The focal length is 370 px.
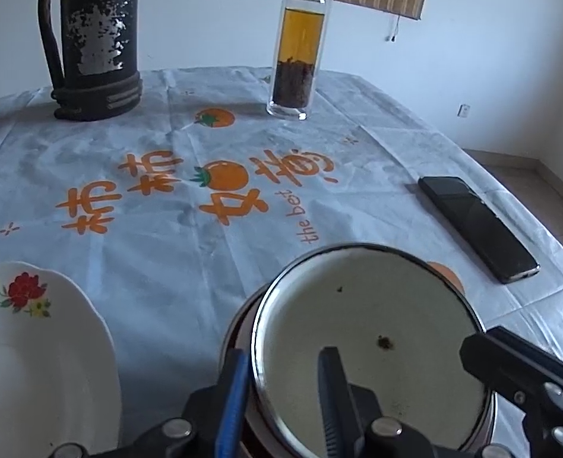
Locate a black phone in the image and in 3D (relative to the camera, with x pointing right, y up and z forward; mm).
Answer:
[477,230], at (202, 3, 337)

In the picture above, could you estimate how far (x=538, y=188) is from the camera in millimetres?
2537

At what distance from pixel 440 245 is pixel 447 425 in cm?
21.8

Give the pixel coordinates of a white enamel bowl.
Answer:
[373,313]

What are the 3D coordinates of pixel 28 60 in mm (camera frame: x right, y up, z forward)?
(-1191, 840, 1281)

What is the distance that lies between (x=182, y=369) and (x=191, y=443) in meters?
0.131

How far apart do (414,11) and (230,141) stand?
1901mm

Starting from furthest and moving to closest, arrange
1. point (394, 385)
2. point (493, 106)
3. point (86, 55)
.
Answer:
1. point (493, 106)
2. point (86, 55)
3. point (394, 385)

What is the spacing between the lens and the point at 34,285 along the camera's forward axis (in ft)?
0.558

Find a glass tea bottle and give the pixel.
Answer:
[299, 46]

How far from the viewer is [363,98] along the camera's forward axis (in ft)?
2.062

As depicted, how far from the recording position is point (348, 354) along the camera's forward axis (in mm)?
159

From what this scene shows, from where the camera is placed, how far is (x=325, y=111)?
53.3 centimetres

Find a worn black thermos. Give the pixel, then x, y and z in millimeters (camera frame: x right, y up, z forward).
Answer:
(94, 10), at (-226, 274, 343)

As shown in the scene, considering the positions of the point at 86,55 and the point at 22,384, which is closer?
the point at 22,384

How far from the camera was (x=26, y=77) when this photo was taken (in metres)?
1.328

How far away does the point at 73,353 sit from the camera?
0.507 ft

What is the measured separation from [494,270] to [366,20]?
183.8 centimetres

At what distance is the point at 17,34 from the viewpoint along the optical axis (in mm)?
1175

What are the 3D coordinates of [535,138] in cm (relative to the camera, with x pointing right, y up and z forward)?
(222.1, 86.6, 256.1)

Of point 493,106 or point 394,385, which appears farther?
point 493,106

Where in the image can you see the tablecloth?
(153, 242)
